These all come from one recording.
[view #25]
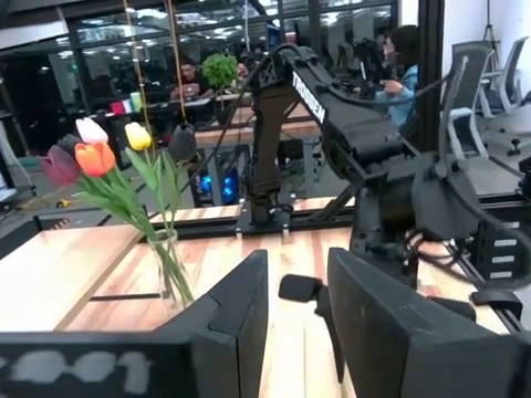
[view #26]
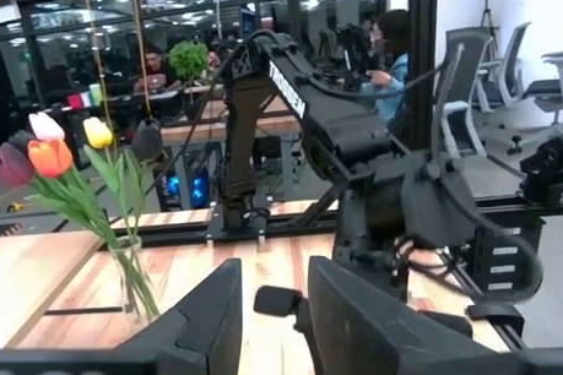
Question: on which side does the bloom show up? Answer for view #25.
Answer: Left

